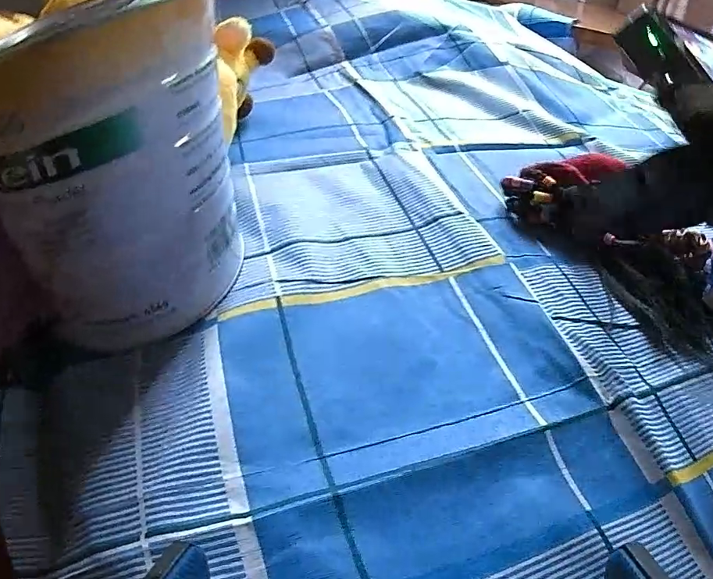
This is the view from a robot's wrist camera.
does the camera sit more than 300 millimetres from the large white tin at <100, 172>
No
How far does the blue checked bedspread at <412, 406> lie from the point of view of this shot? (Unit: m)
Approximately 0.205 metres.
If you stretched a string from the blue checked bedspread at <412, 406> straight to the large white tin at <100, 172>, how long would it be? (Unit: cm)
I get 16.6 centimetres.
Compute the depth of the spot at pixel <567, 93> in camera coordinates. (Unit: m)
That's 0.501 metres.
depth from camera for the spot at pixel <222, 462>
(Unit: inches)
7.2 inches, roughly.
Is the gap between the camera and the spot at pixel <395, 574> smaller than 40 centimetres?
Yes
